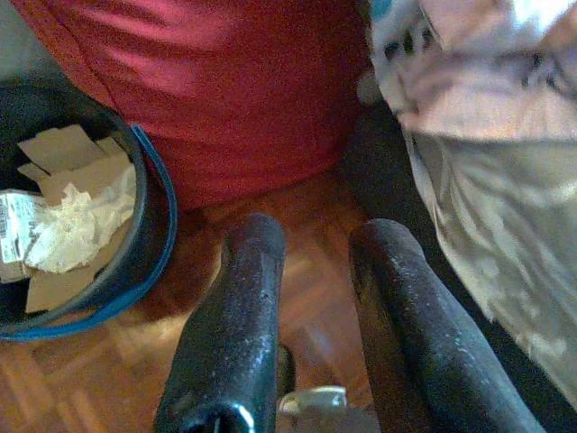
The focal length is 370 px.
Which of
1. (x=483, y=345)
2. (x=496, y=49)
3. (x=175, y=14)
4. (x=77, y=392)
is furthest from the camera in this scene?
(x=77, y=392)

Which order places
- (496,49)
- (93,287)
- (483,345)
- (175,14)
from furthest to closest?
(93,287)
(175,14)
(496,49)
(483,345)

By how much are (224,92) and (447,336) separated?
412 mm

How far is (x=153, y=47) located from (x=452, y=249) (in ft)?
1.323

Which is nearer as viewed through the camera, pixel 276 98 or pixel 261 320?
pixel 261 320

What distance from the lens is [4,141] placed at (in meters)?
0.489

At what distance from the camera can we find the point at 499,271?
422 mm

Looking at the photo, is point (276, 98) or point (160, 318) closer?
point (276, 98)

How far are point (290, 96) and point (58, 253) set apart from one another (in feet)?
1.231

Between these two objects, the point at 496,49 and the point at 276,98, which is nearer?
the point at 496,49

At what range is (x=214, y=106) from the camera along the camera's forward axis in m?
0.435

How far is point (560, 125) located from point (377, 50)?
0.561 feet

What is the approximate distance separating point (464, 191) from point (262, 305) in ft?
1.258

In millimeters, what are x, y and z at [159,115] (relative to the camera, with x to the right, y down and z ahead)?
(-153, -119, 423)

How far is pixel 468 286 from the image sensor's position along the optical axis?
18.30 inches

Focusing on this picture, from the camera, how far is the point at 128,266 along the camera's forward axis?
41.3 cm

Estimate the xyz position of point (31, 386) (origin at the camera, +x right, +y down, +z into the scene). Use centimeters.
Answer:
(-42.8, 28.1, 59.7)

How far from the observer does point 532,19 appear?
0.237m

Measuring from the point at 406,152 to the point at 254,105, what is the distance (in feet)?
0.657

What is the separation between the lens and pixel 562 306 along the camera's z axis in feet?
1.223

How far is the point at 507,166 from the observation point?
0.331m

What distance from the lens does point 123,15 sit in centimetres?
29.3

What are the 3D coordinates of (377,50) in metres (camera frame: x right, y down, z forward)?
(0.085, -0.162, 0.347)
